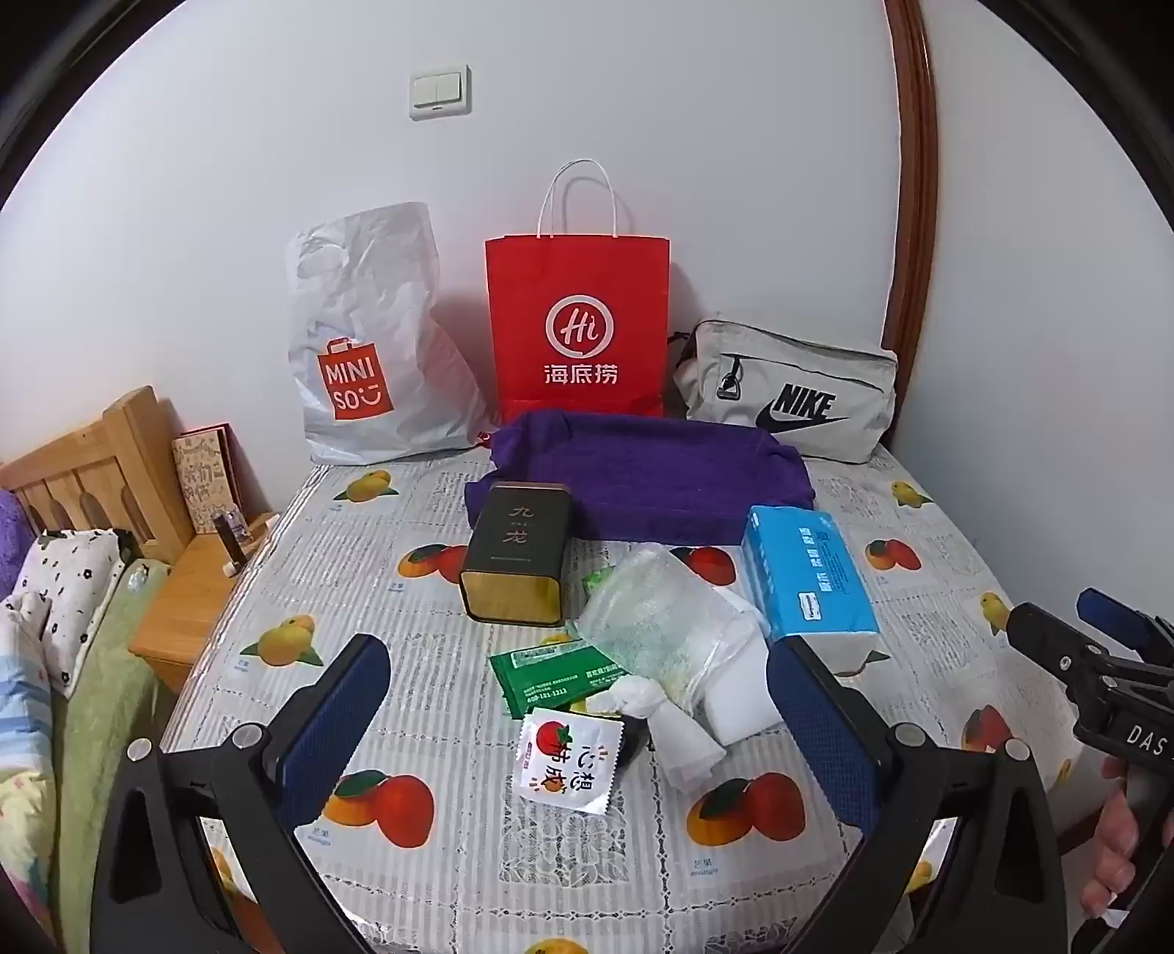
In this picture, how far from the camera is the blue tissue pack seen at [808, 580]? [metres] Somewhere near 0.324 m.
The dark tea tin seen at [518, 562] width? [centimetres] That'd be about 7.7 cm.
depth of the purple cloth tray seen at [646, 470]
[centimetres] About 54.9 cm.
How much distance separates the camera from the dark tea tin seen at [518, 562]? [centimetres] It's 33.8 cm away.
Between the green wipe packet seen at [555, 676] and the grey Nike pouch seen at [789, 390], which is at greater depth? That's the grey Nike pouch.
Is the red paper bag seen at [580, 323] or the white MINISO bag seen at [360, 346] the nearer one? It looks like the white MINISO bag is nearer.
